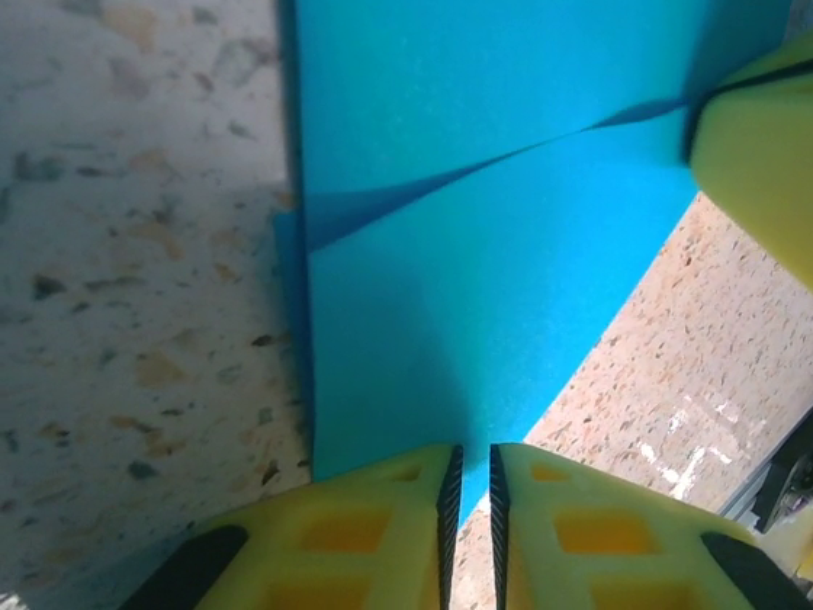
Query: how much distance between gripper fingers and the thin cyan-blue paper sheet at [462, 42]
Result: 0.066 m
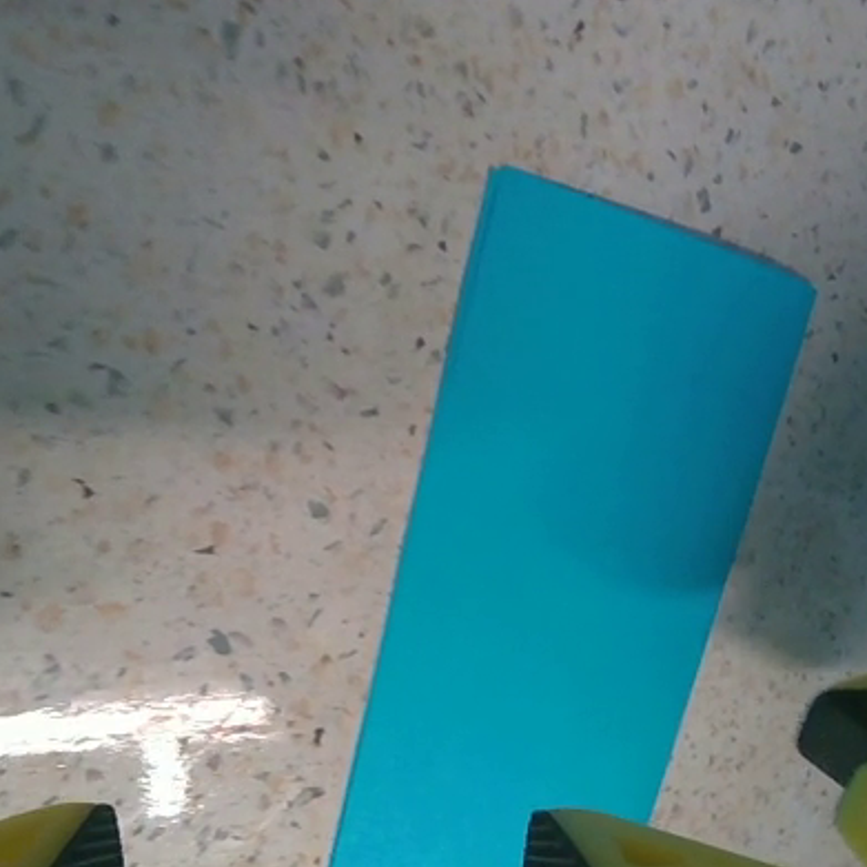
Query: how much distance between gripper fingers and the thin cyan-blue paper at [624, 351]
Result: 0.115 m
